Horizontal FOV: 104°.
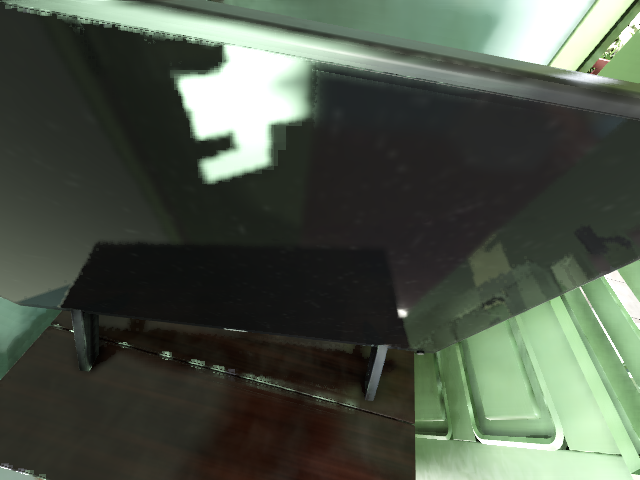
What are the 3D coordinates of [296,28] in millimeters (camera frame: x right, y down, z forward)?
(-9, -83, 98)

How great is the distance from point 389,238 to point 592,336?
37.5 centimetres

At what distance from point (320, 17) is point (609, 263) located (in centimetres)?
52.9

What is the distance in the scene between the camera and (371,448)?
42.0 centimetres

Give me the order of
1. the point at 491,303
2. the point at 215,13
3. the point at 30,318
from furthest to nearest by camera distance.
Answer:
the point at 30,318
the point at 491,303
the point at 215,13

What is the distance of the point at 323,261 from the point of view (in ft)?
0.74

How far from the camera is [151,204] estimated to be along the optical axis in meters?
0.18

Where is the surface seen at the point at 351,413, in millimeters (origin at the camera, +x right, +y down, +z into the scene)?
(56, 309, 445)

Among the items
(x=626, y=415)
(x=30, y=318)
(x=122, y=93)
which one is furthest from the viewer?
(x=30, y=318)

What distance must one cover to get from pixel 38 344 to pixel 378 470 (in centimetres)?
62.6

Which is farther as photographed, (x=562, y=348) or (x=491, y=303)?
(x=562, y=348)

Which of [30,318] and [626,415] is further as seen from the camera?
[30,318]

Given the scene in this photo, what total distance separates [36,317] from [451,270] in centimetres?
72.0

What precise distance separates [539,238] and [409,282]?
0.342 feet

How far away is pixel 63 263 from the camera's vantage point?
26.8cm

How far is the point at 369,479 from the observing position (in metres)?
0.40

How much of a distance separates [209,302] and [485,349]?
21.24 inches

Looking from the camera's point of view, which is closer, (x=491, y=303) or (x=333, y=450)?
(x=491, y=303)

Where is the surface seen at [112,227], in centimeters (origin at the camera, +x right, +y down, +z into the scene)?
(-17.2, -1.0, 20.7)

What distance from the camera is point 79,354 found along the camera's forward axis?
0.42 metres

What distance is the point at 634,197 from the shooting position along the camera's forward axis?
5.65 inches

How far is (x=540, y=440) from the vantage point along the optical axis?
37.3 centimetres

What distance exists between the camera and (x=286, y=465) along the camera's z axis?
394 mm
